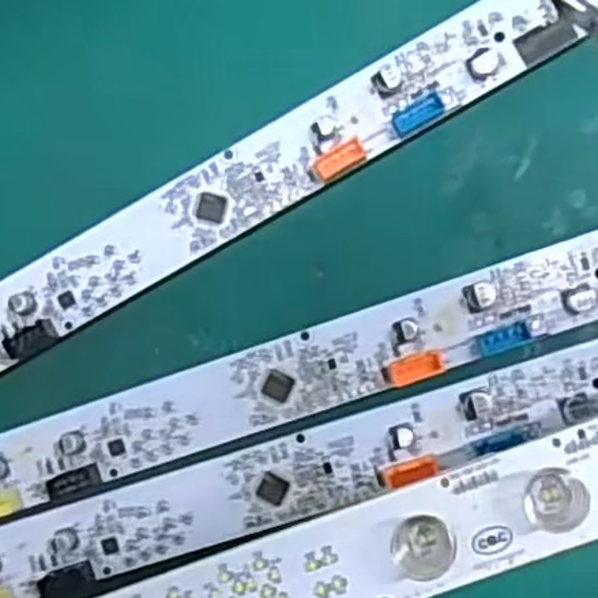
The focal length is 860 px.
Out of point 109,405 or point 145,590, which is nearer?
point 145,590

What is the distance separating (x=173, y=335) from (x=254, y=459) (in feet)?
0.14

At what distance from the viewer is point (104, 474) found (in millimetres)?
226

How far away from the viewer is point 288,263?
23.1 cm

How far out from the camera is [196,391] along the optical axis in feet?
0.74

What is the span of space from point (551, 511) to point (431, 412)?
57 mm

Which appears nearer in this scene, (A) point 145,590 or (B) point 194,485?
(A) point 145,590

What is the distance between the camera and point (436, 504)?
16.6 centimetres

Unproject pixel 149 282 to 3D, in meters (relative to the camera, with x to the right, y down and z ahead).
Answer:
(-0.040, -0.004, 0.231)

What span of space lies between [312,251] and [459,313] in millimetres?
43

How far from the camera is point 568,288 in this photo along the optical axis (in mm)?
216

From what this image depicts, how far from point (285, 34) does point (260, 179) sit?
11.33 inches

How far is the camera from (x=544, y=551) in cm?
16.3

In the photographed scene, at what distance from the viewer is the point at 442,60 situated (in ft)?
0.73

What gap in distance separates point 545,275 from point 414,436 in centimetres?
5.2

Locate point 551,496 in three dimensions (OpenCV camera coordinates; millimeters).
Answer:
(48, 38, 164)

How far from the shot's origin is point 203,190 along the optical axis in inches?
8.98

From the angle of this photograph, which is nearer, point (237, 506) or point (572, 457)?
point (572, 457)

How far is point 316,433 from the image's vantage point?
22.1 centimetres

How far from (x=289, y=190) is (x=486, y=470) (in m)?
0.10

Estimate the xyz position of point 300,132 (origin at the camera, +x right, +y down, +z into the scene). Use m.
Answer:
(0.000, -0.043, 0.226)
